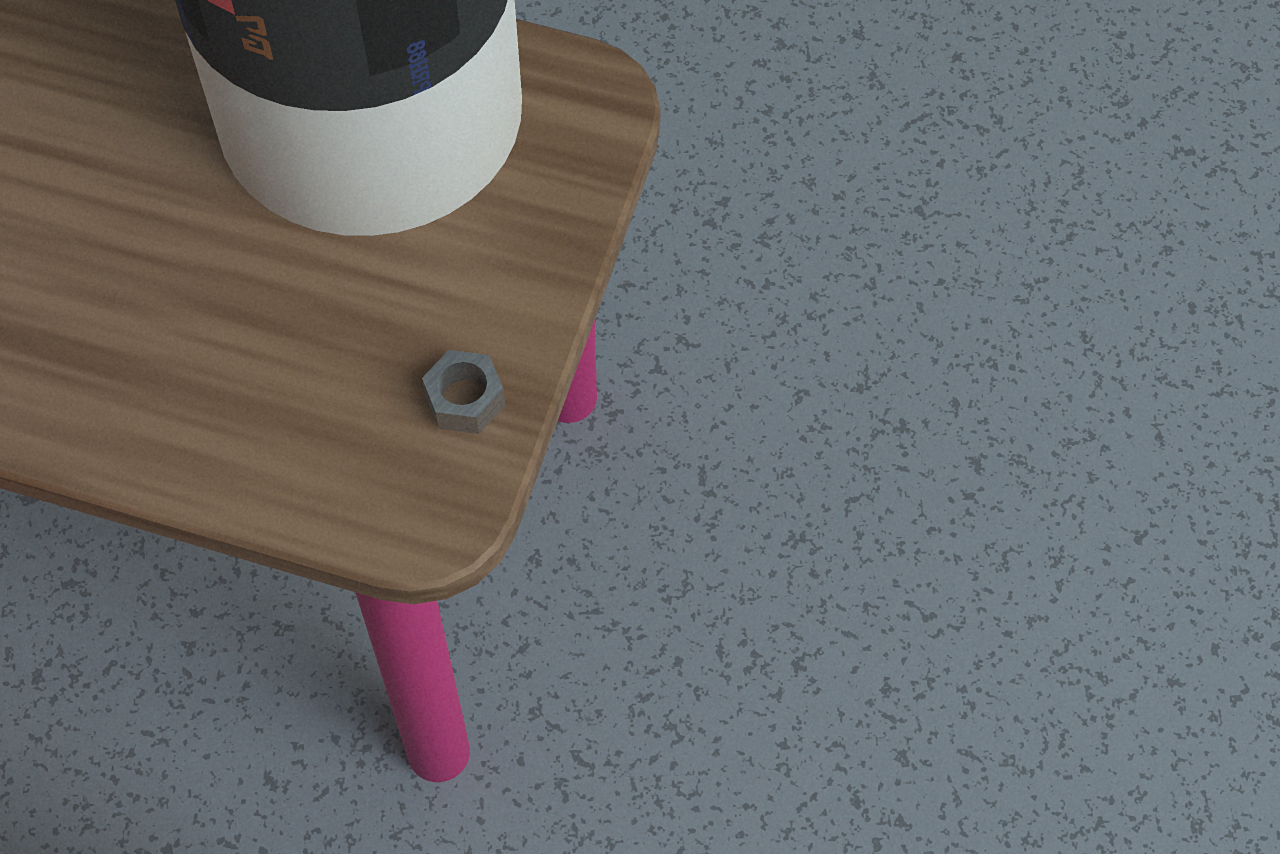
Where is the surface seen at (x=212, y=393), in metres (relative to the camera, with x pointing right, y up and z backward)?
(-0.078, 0.006, -0.364)

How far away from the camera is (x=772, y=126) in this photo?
55.7 centimetres

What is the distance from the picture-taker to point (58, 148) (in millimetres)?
388

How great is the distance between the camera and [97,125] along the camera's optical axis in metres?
0.390

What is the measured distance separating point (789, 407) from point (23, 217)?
0.211 meters

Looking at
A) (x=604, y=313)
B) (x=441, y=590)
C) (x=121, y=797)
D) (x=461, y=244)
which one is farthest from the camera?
(x=604, y=313)

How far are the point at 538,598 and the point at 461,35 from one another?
0.187 meters

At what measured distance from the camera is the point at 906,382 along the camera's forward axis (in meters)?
0.521

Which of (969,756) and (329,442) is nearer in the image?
(329,442)

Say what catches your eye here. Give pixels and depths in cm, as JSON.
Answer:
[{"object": "nut", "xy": [459, 371], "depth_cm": 36.2}]

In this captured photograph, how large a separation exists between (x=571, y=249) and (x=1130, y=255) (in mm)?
217

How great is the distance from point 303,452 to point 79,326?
0.051 metres

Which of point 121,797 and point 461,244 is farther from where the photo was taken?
point 121,797

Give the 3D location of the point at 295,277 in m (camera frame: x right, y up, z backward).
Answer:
(-0.065, 0.028, -0.375)

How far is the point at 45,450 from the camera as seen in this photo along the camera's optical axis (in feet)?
1.175

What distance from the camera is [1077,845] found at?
1.526 feet

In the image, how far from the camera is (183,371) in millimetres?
366

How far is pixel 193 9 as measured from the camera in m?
0.334
